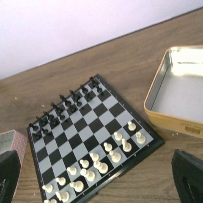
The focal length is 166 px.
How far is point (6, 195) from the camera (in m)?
0.083
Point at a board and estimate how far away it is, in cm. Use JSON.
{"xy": [85, 135], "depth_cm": 40.0}
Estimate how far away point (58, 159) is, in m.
0.395
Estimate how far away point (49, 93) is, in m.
0.589
